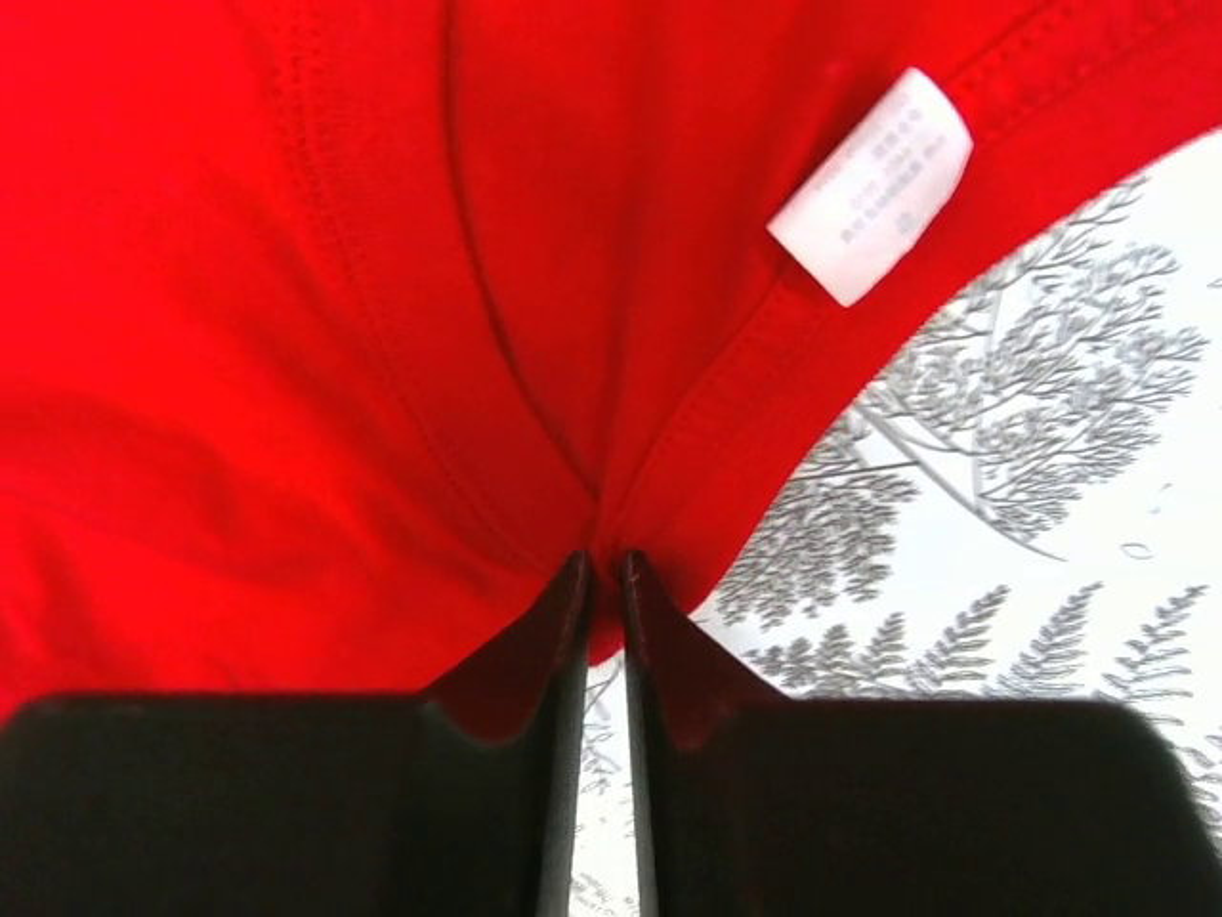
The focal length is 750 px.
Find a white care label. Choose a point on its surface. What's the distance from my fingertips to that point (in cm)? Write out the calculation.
Where the fingertips would meet: pixel (604, 563), depth ≈ 14.9 cm
White care label: pixel (873, 188), depth ≈ 10.1 cm
Ahead = object depth - fingertip depth = 10.1 - 14.9 = -4.8 cm
Right of the fingertips ≈ 3.7 cm
Down from the fingertips ≈ -5.7 cm
Total distance = sqrt(ahead^2 + right^2 + down^2) = sqrt((-4.8)^2 + 3.7^2 + (-5.7)^2) = 8.3 cm
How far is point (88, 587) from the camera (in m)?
0.162
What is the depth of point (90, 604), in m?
0.165
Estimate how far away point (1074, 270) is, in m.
0.114
